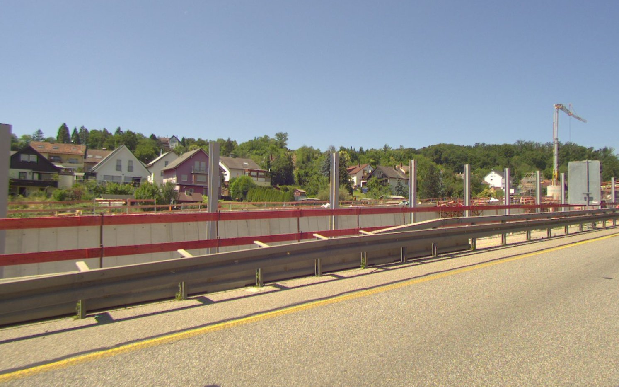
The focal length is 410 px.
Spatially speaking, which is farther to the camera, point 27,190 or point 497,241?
point 27,190

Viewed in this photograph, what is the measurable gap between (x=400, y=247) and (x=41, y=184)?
7517cm

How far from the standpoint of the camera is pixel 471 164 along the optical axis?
21820 mm

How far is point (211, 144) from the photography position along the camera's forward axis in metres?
11.8

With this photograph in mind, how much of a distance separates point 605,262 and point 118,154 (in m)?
81.1

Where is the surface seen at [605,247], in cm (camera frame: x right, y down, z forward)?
(838, 146, 1203)

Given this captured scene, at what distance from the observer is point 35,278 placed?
26.0 metres

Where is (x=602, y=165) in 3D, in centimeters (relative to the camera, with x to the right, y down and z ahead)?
(1360, -124, 1971)

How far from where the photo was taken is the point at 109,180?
251 ft

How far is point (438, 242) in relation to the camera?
1027 centimetres

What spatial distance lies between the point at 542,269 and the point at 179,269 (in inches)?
1135

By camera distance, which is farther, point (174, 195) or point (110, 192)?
point (110, 192)

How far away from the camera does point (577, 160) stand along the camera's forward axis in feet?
66.8

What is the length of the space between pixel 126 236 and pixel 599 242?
93.5 feet

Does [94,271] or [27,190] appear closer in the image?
[94,271]

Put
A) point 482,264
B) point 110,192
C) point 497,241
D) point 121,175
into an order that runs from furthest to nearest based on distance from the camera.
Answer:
point 121,175 → point 110,192 → point 497,241 → point 482,264

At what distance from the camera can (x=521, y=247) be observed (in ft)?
38.5

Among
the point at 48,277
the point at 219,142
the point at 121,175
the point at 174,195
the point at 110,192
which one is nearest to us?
the point at 219,142

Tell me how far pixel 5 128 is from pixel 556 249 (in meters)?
13.7

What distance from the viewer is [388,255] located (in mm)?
9248

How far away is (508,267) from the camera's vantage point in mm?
8670

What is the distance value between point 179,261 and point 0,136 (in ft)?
83.5

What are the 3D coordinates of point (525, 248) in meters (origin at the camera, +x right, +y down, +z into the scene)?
(5.90, 1.46, 11.54)
